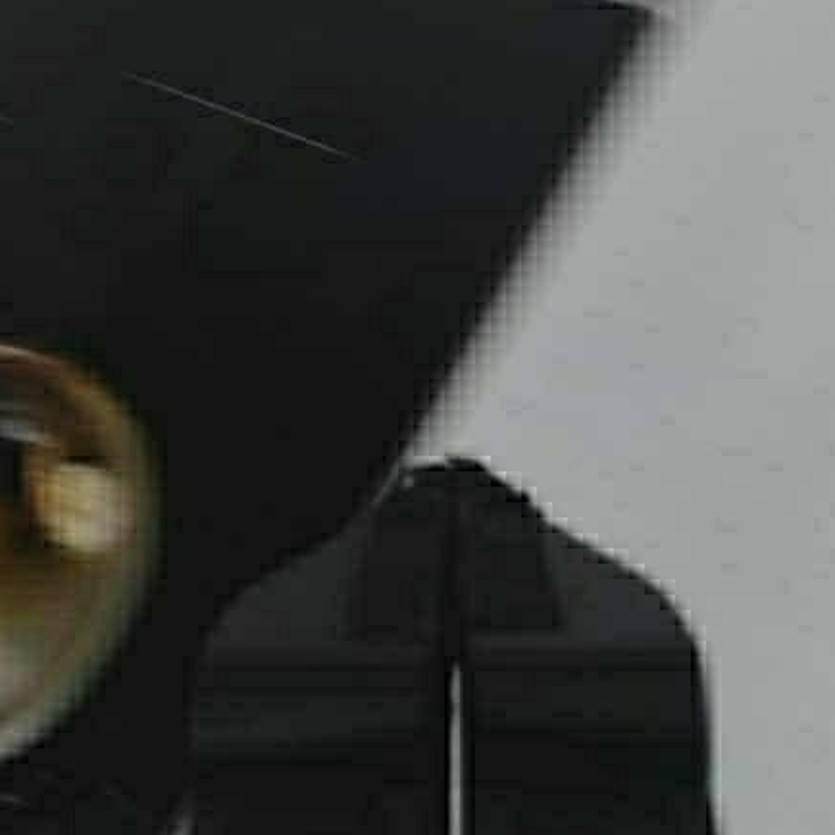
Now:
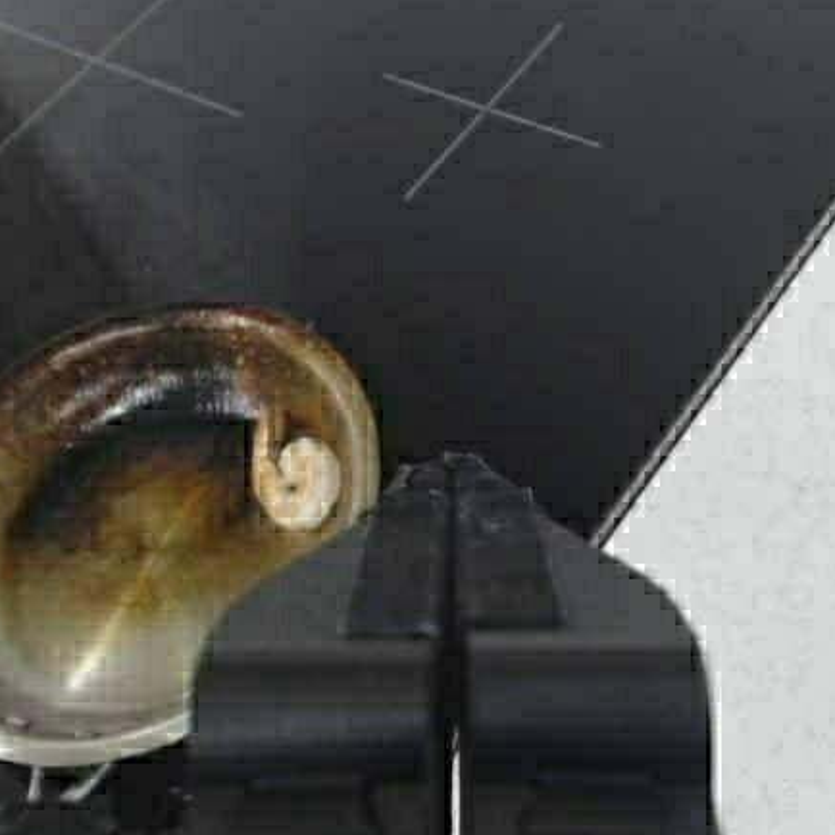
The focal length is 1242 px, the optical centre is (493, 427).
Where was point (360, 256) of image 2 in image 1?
[124, 268]
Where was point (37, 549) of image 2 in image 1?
out of view
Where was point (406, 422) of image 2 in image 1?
[174, 436]
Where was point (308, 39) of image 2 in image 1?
[62, 31]
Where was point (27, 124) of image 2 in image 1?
out of view
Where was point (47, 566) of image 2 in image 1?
out of view
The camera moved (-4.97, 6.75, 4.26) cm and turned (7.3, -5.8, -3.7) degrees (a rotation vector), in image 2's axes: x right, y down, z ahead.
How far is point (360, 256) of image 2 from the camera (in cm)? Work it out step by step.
In image 1: (124, 268)
Lens distortion: small
Corrected for the turn = (124, 268) rotated by (-7.3, 5.8, 3.7) degrees = (266, 410)
Disparity in y = 410 - 256 = 154 px
Pixels from centre = 410 - 427 = -17 px
Depth = (focal length * move down - pixels from centre * move ahead) / disparity = (1242 * 6.75 - (-17) * 4.26) / 154 = (8383.5 - (-72.42)) / 154 = 8455.92 / 154 = 54.9 cm
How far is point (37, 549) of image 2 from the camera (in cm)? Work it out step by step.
In image 1: out of view, so can't triangulate
Depth by eye: about 48.4 cm
